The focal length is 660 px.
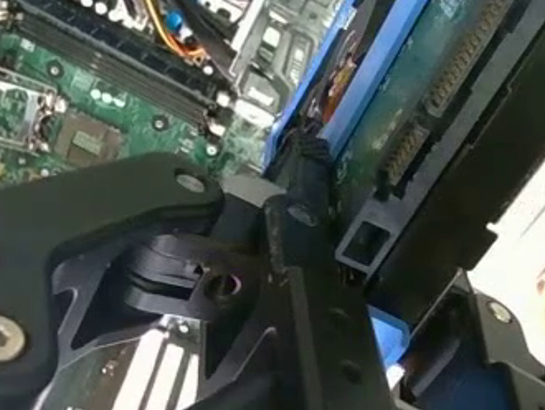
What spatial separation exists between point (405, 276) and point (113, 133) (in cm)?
36.7

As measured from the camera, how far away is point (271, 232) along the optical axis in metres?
0.109

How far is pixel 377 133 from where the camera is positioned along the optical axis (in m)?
0.133

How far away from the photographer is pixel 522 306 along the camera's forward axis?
515mm

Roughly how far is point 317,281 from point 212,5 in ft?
1.056

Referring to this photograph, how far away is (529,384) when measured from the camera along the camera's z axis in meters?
0.093

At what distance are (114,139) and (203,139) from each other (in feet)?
0.204

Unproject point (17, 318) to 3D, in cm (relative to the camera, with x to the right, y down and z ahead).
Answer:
(-2.7, 1.2, 7.0)

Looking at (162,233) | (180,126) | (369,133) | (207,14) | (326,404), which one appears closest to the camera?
(326,404)

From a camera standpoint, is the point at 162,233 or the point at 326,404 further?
the point at 162,233

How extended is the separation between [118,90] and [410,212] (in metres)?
0.357

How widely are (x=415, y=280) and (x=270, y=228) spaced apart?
0.107ft

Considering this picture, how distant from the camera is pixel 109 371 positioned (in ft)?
1.580

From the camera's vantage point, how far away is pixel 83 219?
0.295 ft

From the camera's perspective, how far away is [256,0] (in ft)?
0.921

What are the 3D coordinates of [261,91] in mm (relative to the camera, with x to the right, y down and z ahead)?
(-5, -62, 368)

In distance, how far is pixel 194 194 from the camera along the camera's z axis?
107 mm

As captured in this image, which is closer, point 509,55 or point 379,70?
point 509,55

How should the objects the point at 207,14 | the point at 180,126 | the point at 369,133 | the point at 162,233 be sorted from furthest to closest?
the point at 180,126
the point at 207,14
the point at 369,133
the point at 162,233

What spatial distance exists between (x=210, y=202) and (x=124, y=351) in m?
0.425

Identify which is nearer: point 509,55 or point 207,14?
point 509,55

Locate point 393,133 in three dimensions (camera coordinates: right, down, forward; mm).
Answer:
(23, -13, 122)

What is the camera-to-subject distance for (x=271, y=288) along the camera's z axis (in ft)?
0.321
